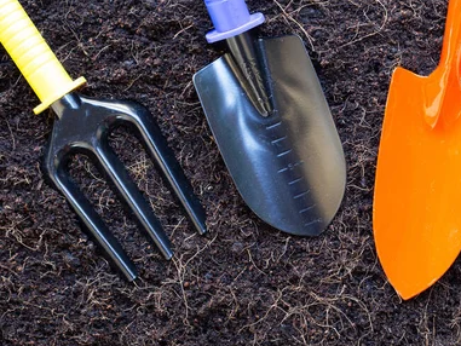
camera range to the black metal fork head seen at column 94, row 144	64.3 centimetres
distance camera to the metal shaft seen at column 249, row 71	65.1 centimetres
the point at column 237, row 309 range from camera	66.7 centimetres
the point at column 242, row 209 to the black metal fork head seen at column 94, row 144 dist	9.4 centimetres
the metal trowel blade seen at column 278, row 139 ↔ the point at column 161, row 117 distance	7.1 centimetres
